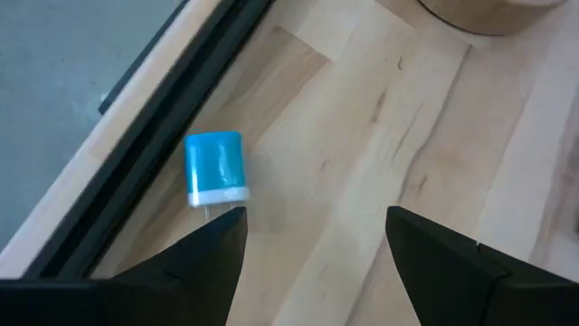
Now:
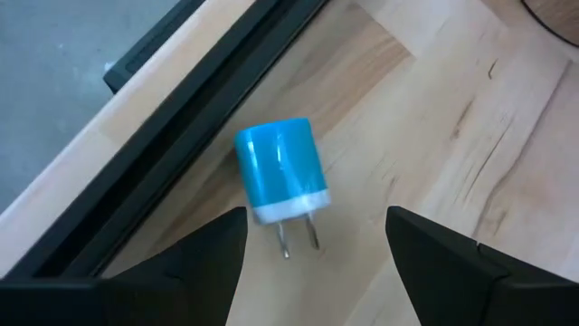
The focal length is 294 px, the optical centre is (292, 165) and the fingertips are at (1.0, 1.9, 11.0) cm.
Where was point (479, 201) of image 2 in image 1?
[401, 171]
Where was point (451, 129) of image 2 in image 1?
[370, 116]
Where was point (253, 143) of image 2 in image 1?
[194, 148]
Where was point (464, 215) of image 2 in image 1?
[390, 184]
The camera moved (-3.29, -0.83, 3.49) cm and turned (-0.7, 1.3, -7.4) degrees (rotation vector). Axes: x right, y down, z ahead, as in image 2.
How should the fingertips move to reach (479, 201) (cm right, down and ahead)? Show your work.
Match in image 1: (401, 171)
Lens distortion: small
Corrected for the turn = (401, 171) rotated by (0.7, -1.3, 7.4) degrees = (392, 181)
Parallax in x = 392 - 479 = -87 px
Pixels from centre = 392 - 292 = 100 px
Depth = (focal length * move right - pixels from centre * move ahead) / parallax = (294 * (-3.29) - 100 * 3.49) / (-87) = (-967.26 - 349) / (-87) = -1316.26 / (-87) = 15.1 cm
Right of the camera = (x - centre x) * depth / focal length = (479 - 292) * 15.1 / 294 = 9.6 cm
Down from the camera = (y - centre y) * depth / focal length = (201 - 165) * 15.1 / 294 = 1.8 cm
Offset = (right, down, depth) - fingertips = (9.6, 1.8, 15.1) - (1.0, 1.9, 11.0) = (8.6, -0.1, 4.1) cm
Would closing now pinch that exact spot? no
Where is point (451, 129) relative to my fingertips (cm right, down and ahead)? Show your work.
Match in image 1: (370, 116)
Lens distortion: small
Corrected for the turn = (370, 116) rotated by (0.7, -1.3, 7.4) degrees = (369, 123)
Parallax in x = 369 - 451 = -82 px
Pixels from centre = 369 - 292 = 77 px
Depth = (focal length * move right - pixels from centre * move ahead) / parallax = (294 * (-3.29) - 77 * 3.49) / (-82) = (-967.26 - 268.73) / (-82) = -1235.99 / (-82) = 15.1 cm
Right of the camera = (x - centre x) * depth / focal length = (451 - 292) * 15.1 / 294 = 8.2 cm
Down from the camera = (y - centre y) * depth / focal length = (129 - 165) * 15.1 / 294 = -1.8 cm
Offset = (right, down, depth) - fingertips = (8.2, -1.8, 15.1) - (1.0, 1.9, 11.0) = (7.2, -3.7, 4.1) cm
Would closing now pinch that exact spot? no
